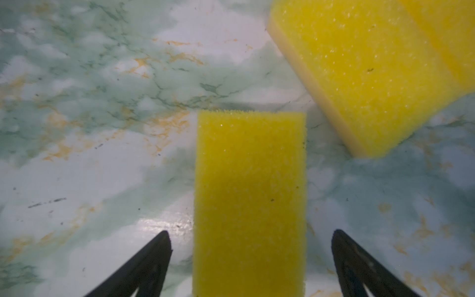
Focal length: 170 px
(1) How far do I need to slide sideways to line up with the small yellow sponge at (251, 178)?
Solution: 2 mm right
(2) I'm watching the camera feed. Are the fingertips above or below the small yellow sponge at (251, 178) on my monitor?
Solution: below
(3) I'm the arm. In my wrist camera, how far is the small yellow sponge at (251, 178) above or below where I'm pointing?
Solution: 22 mm up
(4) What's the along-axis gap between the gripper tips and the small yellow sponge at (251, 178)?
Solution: 23 mm
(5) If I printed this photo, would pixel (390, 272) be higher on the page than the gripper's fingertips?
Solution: no
